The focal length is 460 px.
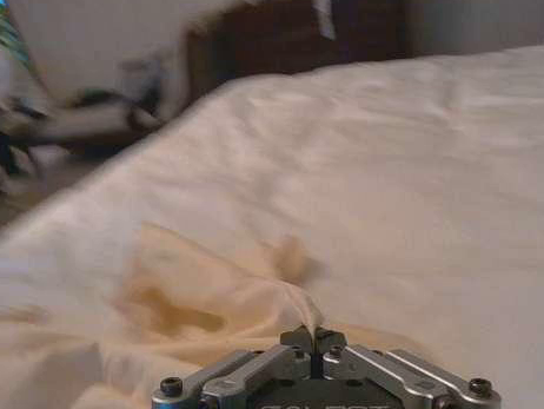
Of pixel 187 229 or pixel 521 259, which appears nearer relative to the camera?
pixel 521 259

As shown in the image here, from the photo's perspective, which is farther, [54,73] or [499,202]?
[54,73]

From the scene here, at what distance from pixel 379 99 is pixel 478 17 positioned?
2.489 metres

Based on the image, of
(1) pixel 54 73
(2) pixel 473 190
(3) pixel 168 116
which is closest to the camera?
(2) pixel 473 190

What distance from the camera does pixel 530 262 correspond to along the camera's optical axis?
433 mm

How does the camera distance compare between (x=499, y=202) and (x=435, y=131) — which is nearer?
(x=499, y=202)

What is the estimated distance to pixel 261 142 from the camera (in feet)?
3.094

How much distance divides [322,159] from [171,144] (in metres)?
0.432

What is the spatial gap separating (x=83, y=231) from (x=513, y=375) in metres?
0.622

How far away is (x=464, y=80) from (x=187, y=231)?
810mm

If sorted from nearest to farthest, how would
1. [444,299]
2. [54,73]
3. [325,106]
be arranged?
[444,299] < [325,106] < [54,73]

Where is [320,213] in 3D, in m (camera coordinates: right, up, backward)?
(0.067, -0.013, -0.623)

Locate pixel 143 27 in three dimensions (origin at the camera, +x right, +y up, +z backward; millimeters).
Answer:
(-1022, 1403, -3774)

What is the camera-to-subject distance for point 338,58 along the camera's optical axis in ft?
9.700

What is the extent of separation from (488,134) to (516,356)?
0.479 metres

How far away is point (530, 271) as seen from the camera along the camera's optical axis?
421mm

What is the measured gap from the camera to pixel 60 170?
137.08 inches

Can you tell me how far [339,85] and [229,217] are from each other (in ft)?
2.553

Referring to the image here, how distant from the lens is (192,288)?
1.523 feet

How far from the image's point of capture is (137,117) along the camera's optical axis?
3.298 m

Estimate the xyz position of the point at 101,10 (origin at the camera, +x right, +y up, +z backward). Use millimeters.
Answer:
(-1359, 1554, -3810)

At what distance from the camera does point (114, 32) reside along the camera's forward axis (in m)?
3.857

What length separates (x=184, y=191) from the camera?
29.52 inches
